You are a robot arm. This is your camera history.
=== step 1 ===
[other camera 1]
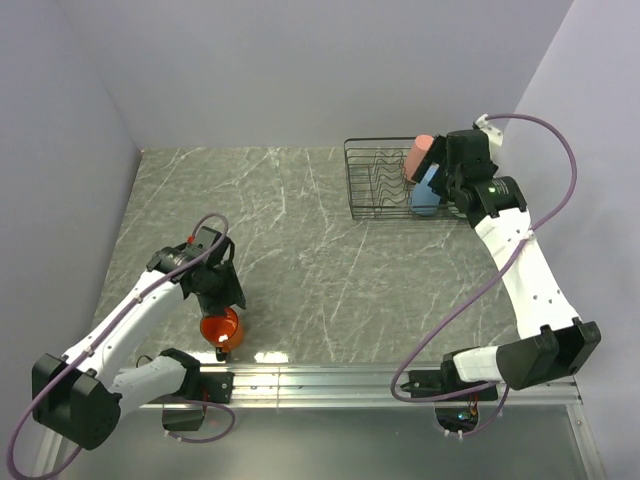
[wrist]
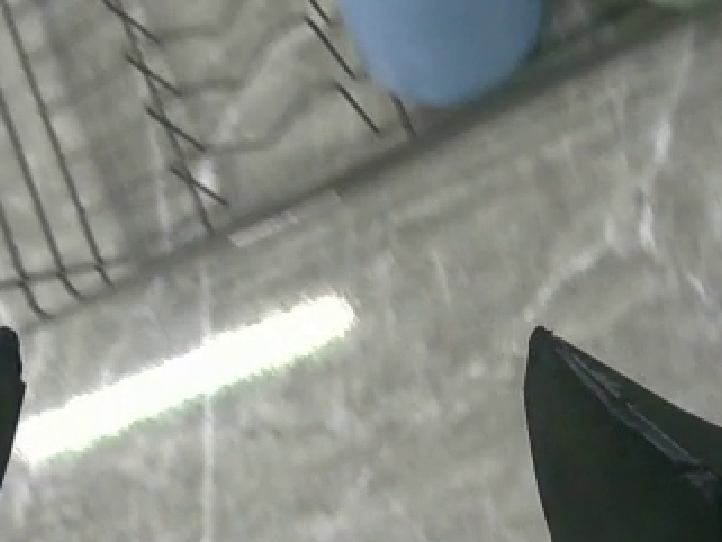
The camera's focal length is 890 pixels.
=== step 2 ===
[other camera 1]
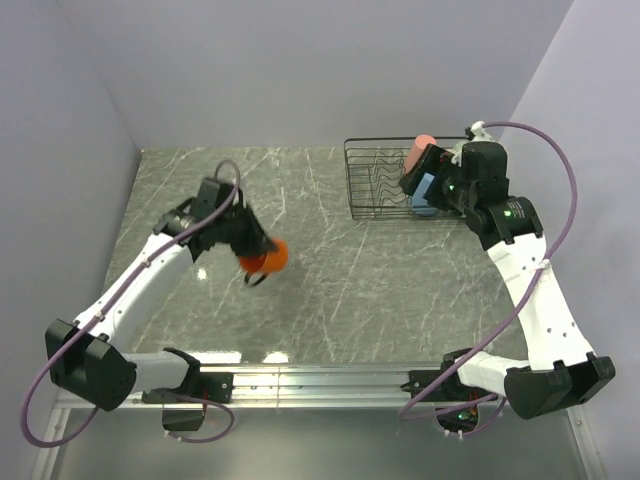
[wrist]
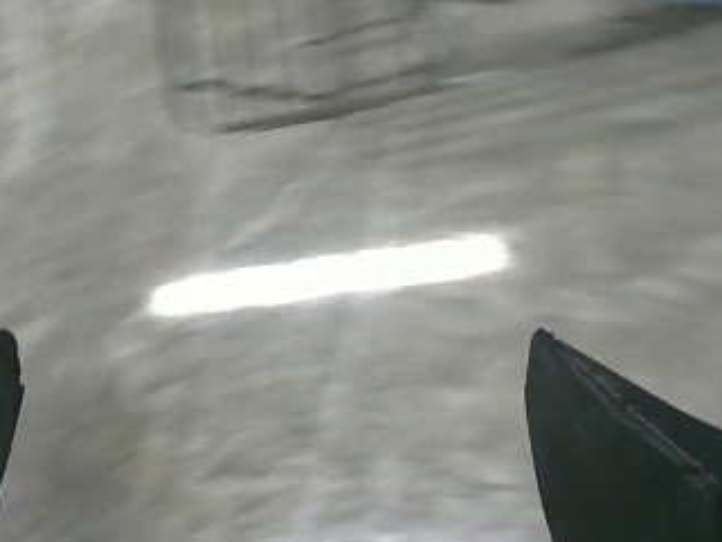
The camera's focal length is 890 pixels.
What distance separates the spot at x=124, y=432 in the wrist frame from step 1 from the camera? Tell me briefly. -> Around 18 inches.
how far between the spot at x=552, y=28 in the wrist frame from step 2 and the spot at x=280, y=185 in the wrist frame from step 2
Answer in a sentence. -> It's about 6 inches.
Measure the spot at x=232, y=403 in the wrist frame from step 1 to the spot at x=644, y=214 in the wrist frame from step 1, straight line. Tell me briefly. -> Best guess: 9 inches.
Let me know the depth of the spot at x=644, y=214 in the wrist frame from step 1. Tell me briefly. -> Estimated at 16 inches.
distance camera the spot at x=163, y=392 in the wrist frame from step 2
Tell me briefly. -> 20 inches.
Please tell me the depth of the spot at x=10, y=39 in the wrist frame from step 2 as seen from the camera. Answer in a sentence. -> Its depth is about 22 inches.
